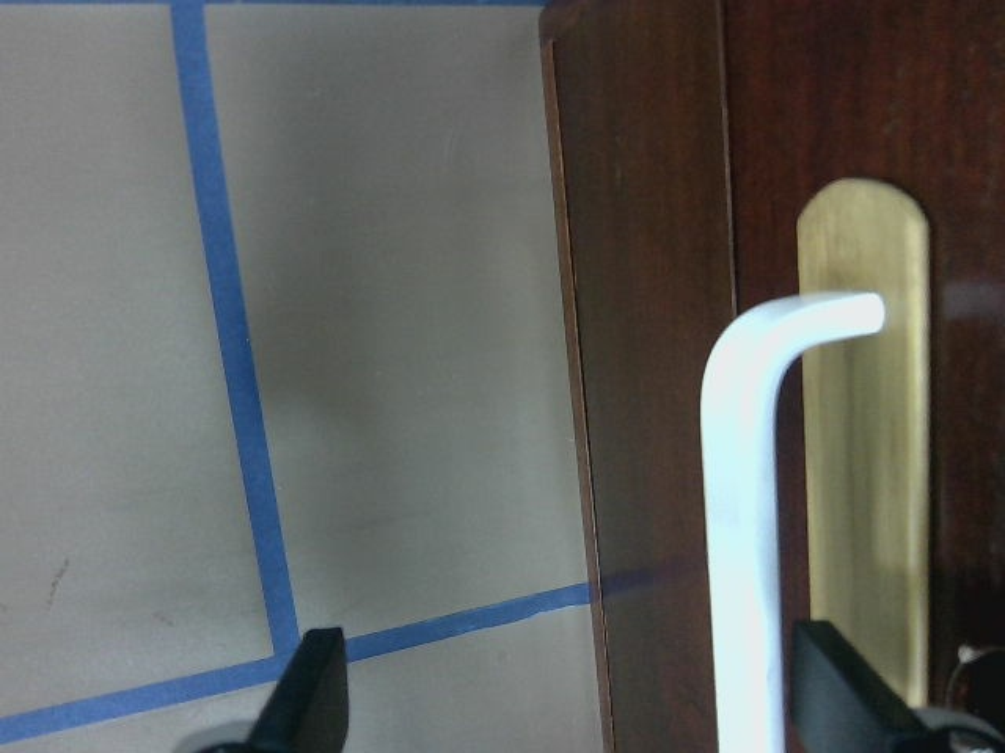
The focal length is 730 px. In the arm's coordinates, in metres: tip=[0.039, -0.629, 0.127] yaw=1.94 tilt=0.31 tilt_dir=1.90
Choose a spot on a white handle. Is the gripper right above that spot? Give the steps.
White handle: at (743, 501)
Going straight down, the gripper lands at: (438, 489)
Error right in the picture ≈ 0.021 m
Error up in the picture ≈ 0.039 m
Picture right, in the arm's axes = (cos(yaw), sin(yaw)) = (cos(1.94), sin(1.94)) = (-0.361, 0.933)
Picture up, in the arm's axes = (-sin(yaw), cos(yaw)) = (-0.933, -0.361)
Move = error right * picture right + error up * picture up = 0.021 * (-0.361, 0.933) + 0.039 * (-0.933, -0.361) = (-0.044, 0.006) m
Goal = tip + move = (0.039, -0.629) + (-0.044, 0.006) = (-0.005, -0.623) m
Distance to move = sqrt((-0.044)^2 + 0.006^2) = 0.044 m
Lined up (within 0.02 m)? 0.044 >= 0.02, so no
